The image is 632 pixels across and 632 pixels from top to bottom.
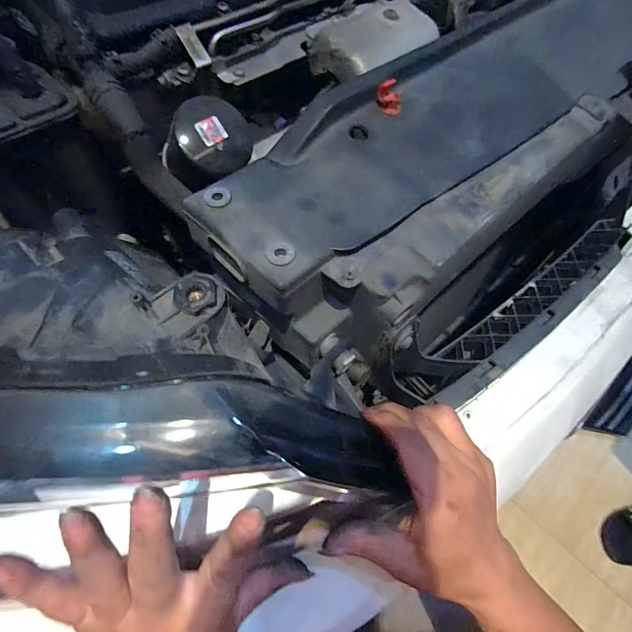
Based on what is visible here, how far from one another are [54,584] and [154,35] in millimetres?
416

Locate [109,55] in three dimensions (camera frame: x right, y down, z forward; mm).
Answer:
(-173, -218, 315)

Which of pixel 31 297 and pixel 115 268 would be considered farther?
pixel 115 268

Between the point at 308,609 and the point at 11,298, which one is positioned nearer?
the point at 11,298

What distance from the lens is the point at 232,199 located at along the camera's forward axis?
0.25 metres

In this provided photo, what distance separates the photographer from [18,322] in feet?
0.67

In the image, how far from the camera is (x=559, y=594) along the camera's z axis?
0.75m

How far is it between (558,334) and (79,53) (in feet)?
1.56

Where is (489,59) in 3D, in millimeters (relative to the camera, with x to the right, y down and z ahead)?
(149, -221, 324)

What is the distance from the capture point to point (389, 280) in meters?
0.25

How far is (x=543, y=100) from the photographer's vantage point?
0.32 meters

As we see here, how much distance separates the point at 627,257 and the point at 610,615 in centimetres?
77.6

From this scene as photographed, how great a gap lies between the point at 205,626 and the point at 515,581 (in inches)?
7.96

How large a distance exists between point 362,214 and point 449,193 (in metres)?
0.07

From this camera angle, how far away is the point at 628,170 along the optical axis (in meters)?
0.44

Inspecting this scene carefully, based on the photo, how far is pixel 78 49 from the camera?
0.29 m

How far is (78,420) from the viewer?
0.594 ft

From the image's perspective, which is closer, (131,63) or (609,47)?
(131,63)

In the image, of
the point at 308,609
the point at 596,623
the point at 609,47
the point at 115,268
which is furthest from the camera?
the point at 596,623

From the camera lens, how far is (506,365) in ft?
1.08

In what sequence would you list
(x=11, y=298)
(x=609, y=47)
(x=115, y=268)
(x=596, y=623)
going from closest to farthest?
(x=11, y=298), (x=115, y=268), (x=609, y=47), (x=596, y=623)

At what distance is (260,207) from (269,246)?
33 millimetres

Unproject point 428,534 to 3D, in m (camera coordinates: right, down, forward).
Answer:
(0.068, 0.132, 0.227)
